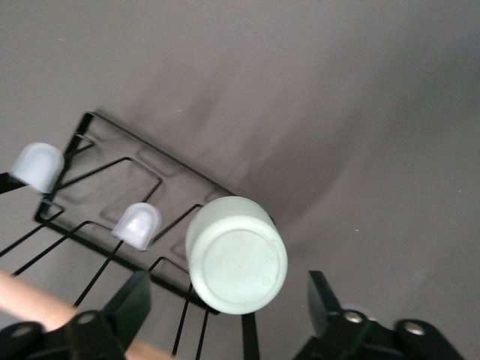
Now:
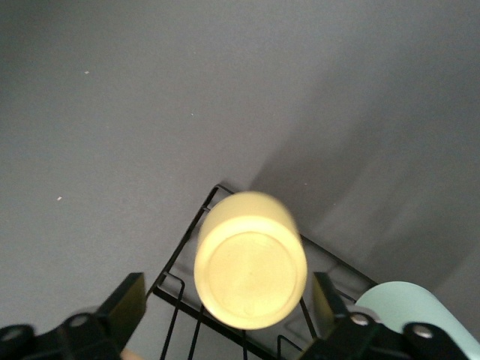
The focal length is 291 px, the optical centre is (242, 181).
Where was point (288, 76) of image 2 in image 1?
[154, 1]
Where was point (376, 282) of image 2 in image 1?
hidden
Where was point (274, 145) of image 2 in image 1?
[146, 72]
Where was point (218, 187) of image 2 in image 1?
[93, 114]
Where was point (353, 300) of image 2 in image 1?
hidden
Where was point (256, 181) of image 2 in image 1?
[131, 109]
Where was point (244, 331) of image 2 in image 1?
[131, 256]
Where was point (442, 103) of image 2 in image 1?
[305, 30]
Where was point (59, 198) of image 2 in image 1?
out of view
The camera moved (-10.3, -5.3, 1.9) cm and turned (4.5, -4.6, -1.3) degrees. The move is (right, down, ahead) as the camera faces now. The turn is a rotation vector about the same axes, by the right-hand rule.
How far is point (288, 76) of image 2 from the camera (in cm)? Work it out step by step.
Match in image 1: (154, 1)
Lens distortion: small
Without the rotation = (154, 1) rotated by (-4.5, 4.6, 1.3) degrees = (186, 33)
Parallax in x = 186 - 288 = -102 px
Pixels from centre = 186 - 242 = -56 px
Depth = (focal length * move right - pixels from centre * move ahead) / parallax = (291 * (-10.3) - (-56) * 1.9) / (-102) = (-2997.3 - (-106.4)) / (-102) = -2890.9 / (-102) = 28.3 cm
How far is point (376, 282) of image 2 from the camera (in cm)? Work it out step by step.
Match in image 1: hidden, so can't triangulate
Estimated depth: about 30.1 cm
